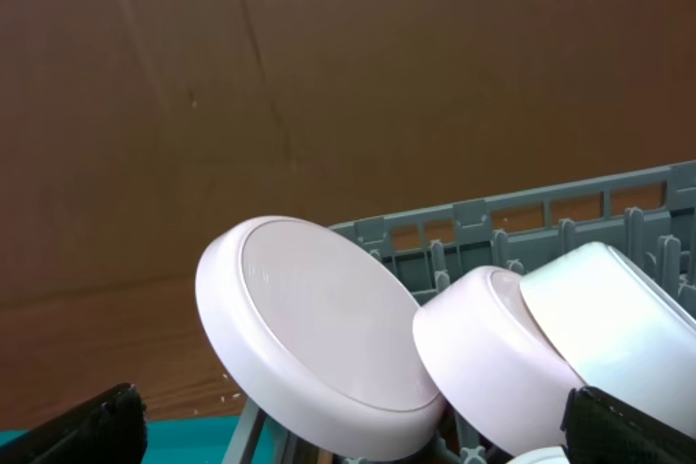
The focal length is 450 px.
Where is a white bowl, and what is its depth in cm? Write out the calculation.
Location: (308, 309)
Endpoints: (222, 237), (426, 441)
Size in pixels = √((426 − 222)² + (441 − 237)²) = 288 px
Real size ≈ 16.6 cm
Depth = focal length × real size / size in pixels = 450 × 16.6 / 288 = 25.9 cm
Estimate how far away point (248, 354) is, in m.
0.210
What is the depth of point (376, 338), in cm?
27.7
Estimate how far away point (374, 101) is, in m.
0.565
